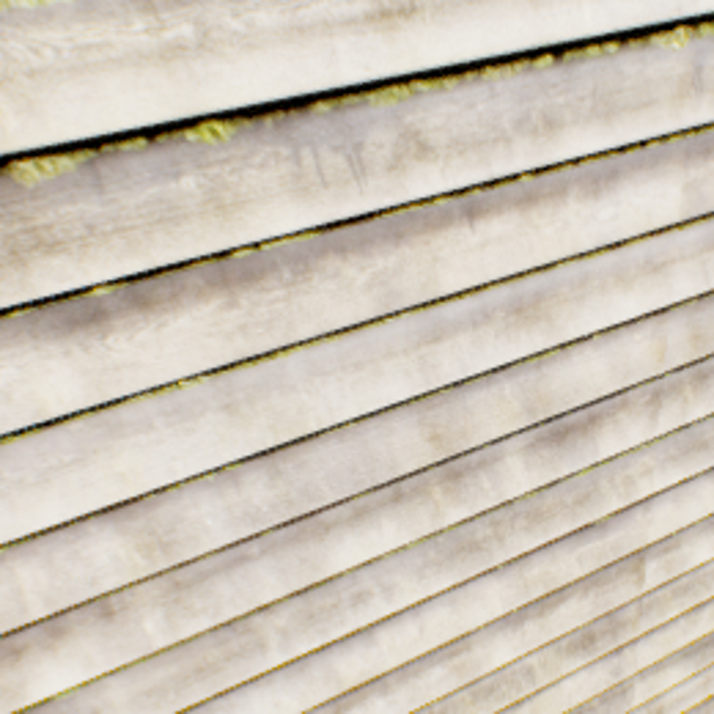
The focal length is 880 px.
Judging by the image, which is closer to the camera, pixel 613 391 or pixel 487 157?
pixel 487 157

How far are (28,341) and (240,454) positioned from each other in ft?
1.58

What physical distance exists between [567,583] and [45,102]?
76.9 inches

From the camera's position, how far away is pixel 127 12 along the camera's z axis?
149cm

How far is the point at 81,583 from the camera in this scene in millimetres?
1958

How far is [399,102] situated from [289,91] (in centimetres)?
21

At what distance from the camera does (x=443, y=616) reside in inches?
98.2

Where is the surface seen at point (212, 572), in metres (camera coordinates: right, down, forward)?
(-0.32, 0.50, 2.08)

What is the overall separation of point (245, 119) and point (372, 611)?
1336 millimetres

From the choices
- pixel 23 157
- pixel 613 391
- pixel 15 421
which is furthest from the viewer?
pixel 613 391

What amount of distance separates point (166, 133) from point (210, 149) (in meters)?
0.08

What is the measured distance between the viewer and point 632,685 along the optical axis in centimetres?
316

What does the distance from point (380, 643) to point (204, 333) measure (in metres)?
1.12

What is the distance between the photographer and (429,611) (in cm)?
246

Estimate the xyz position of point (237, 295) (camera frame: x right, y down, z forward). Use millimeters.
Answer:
(-212, -110, 1781)

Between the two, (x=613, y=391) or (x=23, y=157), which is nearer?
(x=23, y=157)

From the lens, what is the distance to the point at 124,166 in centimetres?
160

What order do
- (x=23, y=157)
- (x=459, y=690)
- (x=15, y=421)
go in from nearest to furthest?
1. (x=23, y=157)
2. (x=15, y=421)
3. (x=459, y=690)

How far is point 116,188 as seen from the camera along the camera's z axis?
1610mm

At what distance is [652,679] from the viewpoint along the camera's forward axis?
3.20m

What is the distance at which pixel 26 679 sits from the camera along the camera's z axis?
6.63 feet

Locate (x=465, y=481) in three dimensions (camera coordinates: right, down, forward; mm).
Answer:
(293, 332, 2265)

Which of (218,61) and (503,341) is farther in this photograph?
(503,341)
